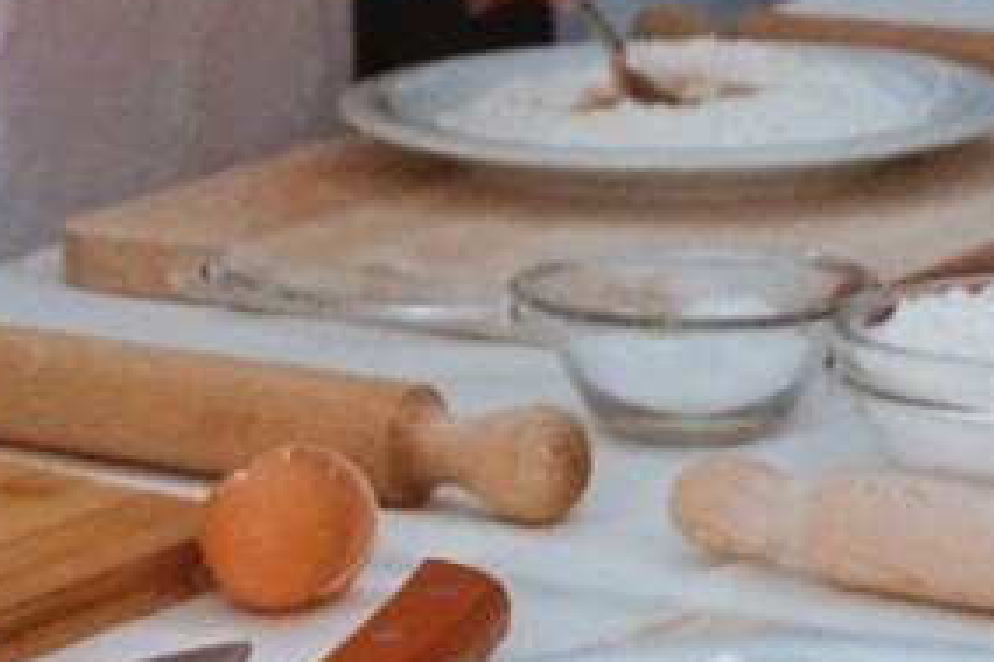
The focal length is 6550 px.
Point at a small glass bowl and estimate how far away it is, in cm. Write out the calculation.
Pixel: (687, 338)
Edge pixels: (516, 320), (824, 338)
Size in pixels = √((824 - 516)² + (338 - 320)²) = 309 px
True size ≈ 10.0 cm
Distance = focal length · true size / size in pixels = 6550 · 10.0 / 309 = 212.0 cm
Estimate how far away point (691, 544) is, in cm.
202.0
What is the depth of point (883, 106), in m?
2.469
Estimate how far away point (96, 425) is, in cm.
213.4
